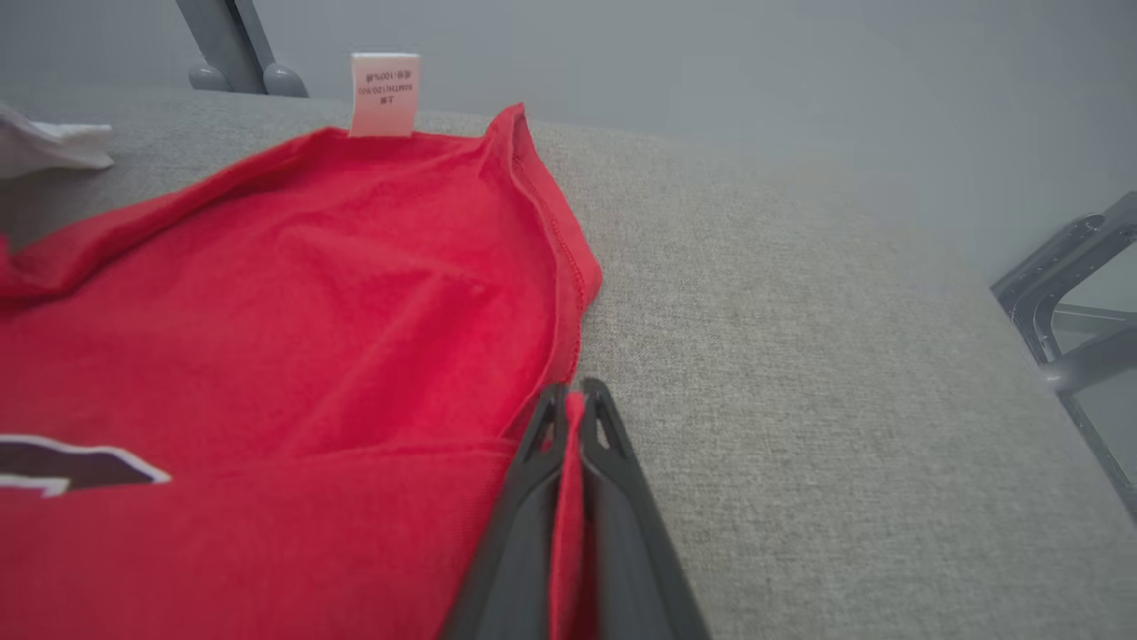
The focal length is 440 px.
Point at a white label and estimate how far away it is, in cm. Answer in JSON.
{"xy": [384, 94], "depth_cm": 15.1}
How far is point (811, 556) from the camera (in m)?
0.109
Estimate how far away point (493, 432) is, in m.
0.108
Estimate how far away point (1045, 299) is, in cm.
58.5
